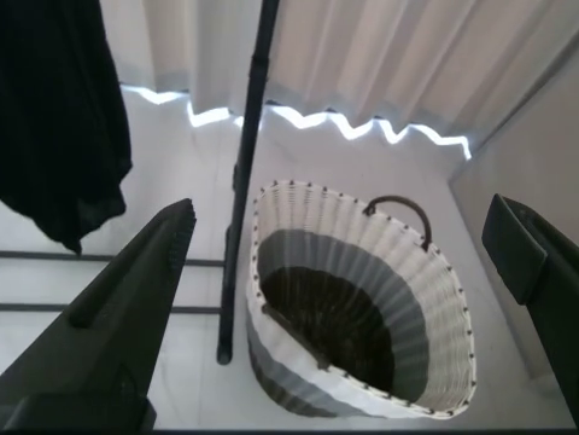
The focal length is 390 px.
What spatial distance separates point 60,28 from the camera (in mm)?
499

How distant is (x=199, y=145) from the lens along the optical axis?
1.345m

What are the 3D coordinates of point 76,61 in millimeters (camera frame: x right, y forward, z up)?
(-292, 547, 215)

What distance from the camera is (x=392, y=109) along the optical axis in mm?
1521

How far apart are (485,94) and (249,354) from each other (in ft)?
3.751

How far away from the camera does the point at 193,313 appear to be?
105.1 cm

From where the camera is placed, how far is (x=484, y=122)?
141.4 cm

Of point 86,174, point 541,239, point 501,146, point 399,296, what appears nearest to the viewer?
point 541,239

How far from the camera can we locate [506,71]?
1.215 m

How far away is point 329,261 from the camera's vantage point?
96.2 centimetres

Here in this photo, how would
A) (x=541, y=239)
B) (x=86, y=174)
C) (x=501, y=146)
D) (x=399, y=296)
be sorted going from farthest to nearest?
(x=501, y=146), (x=399, y=296), (x=86, y=174), (x=541, y=239)

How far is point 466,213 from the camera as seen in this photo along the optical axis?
1.429 m

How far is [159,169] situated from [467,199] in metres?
1.098

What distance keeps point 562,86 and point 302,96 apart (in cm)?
83.8

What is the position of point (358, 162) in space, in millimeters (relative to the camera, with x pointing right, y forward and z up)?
(264, 1467, 207)

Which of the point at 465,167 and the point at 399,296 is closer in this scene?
the point at 399,296

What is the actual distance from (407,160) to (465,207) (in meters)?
0.286

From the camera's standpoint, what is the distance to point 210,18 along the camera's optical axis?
3.779 feet

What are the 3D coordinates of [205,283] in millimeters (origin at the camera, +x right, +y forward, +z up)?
(-232, 1104, -184)

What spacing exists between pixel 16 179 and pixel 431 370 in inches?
30.44

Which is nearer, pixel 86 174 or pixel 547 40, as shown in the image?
pixel 86 174

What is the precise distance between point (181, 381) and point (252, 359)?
7.49 inches

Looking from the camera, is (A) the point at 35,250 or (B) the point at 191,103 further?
(B) the point at 191,103
